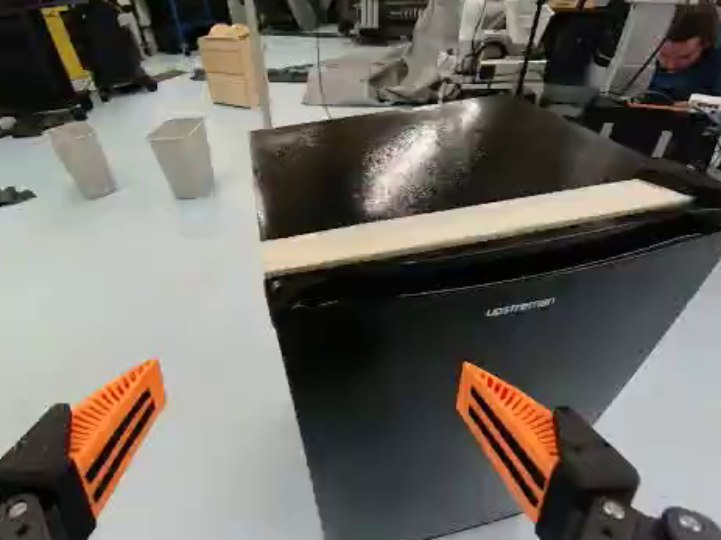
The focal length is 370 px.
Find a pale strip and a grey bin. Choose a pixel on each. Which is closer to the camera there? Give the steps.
Pale strip: pixel (461, 226), depth ≈ 35.6 cm
Grey bin: pixel (181, 147), depth ≈ 197.7 cm
Comparison: 35.6 < 197.7
Closer: pale strip
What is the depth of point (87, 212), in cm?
219.3
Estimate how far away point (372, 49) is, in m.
4.761
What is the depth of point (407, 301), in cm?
33.1
